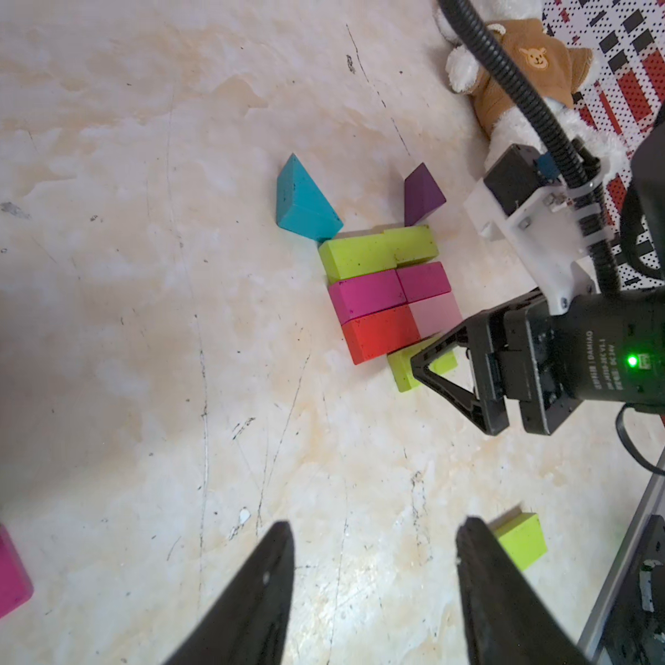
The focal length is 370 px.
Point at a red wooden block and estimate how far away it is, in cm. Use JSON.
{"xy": [378, 333], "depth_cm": 27.9}
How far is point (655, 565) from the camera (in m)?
0.404
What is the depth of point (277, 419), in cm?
23.2
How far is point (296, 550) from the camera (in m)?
0.217
